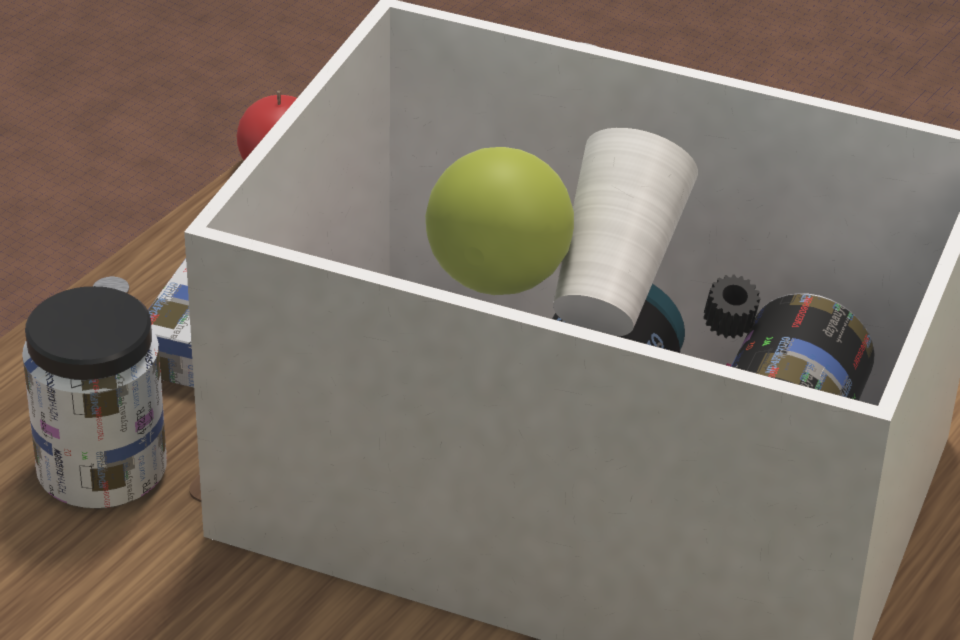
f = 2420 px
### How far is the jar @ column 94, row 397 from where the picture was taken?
roughly 4.5 ft

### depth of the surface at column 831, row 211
roughly 4.7 ft

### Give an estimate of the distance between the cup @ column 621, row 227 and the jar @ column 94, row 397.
roughly 1.0 ft

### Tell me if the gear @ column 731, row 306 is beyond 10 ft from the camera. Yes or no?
no

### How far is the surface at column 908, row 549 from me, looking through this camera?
roughly 4.7 ft

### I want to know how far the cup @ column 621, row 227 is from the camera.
roughly 4.3 ft

